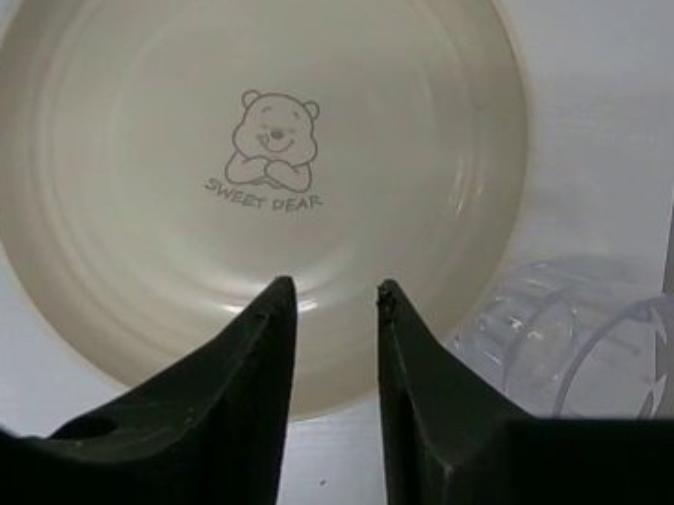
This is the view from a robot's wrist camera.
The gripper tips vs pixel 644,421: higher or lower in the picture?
higher
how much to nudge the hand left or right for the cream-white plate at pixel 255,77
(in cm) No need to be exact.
4 cm left
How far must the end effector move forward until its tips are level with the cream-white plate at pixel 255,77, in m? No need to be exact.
about 0.13 m
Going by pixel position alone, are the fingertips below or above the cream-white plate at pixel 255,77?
below
